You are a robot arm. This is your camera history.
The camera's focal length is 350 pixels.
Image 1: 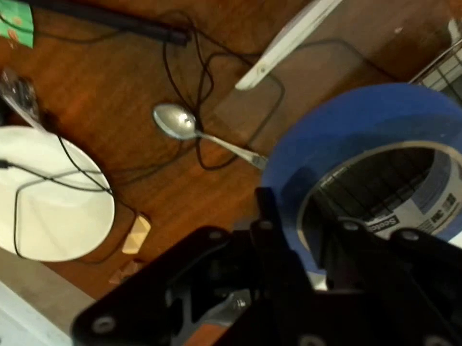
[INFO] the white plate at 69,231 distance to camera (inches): 21.3
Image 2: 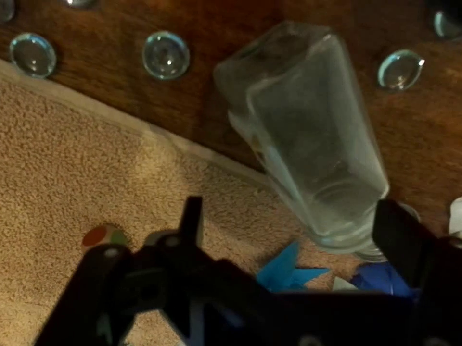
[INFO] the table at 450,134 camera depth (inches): 7.5
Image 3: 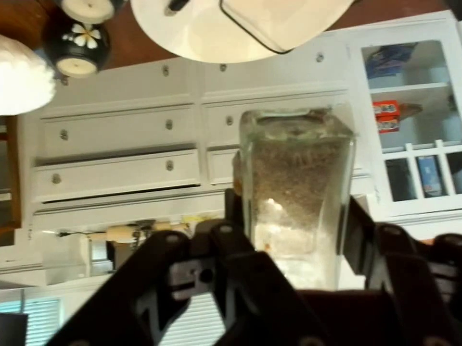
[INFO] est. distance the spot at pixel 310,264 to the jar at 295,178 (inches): 1.5
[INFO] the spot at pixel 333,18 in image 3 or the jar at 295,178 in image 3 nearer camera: jar at 295,178 in image 3
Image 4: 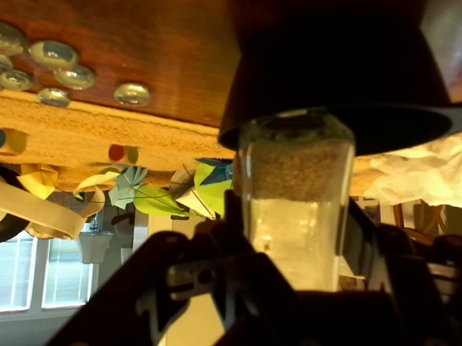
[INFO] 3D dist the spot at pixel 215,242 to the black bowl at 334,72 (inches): 2.7
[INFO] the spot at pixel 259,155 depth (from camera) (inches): 5.3
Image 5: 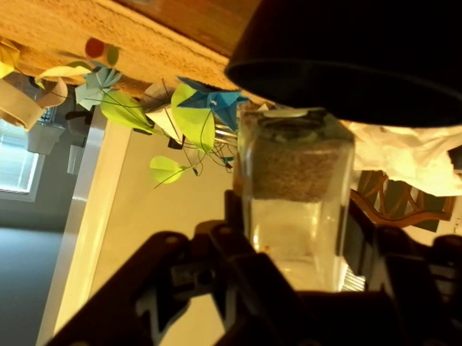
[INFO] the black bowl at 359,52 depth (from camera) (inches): 4.1
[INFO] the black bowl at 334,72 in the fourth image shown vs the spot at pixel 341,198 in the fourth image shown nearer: black bowl at 334,72 in the fourth image shown
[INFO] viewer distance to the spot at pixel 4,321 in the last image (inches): 119.3
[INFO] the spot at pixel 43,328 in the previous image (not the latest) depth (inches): 174.0
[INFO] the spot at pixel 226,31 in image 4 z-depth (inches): 5.8
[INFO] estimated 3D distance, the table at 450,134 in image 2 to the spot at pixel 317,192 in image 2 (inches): 3.6
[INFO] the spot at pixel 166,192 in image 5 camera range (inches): 67.6
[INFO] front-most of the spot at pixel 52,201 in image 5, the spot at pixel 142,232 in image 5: spot at pixel 142,232 in image 5
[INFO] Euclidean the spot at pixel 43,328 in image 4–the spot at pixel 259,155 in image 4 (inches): 208.6
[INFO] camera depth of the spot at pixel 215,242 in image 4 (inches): 4.7
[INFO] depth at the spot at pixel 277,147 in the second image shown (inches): 5.6
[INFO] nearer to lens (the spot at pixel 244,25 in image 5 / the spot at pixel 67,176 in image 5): spot at pixel 244,25 in image 5
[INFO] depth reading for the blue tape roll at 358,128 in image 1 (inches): 5.4
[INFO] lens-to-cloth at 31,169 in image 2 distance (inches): 7.3
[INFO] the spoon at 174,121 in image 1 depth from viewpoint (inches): 18.8
